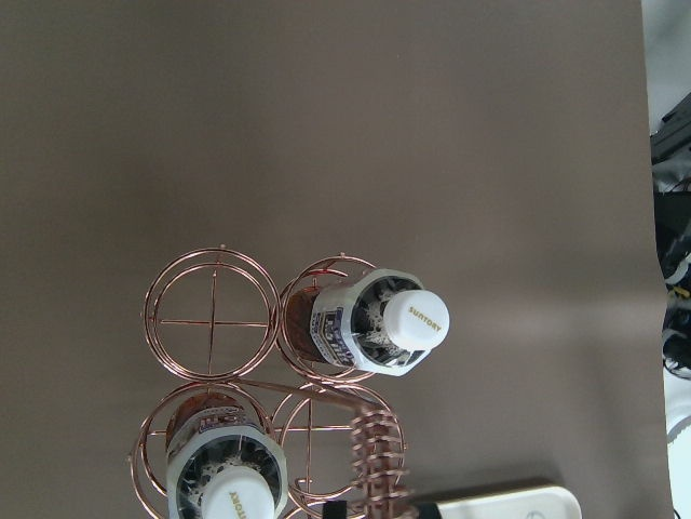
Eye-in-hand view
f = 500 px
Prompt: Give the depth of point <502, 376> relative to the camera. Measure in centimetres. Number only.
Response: 58

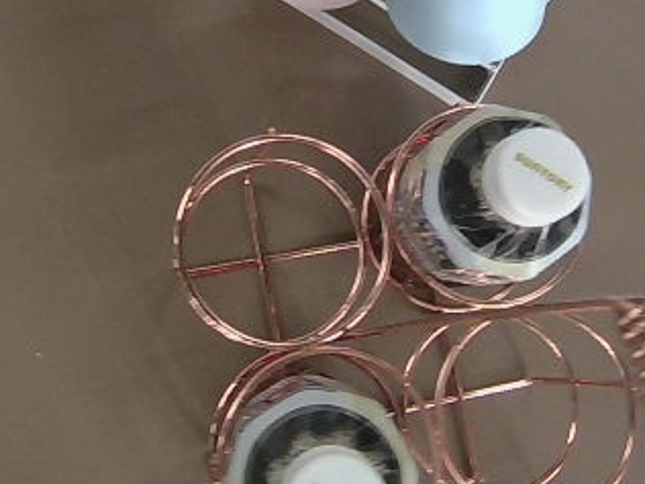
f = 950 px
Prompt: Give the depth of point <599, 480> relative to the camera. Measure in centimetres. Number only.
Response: 52

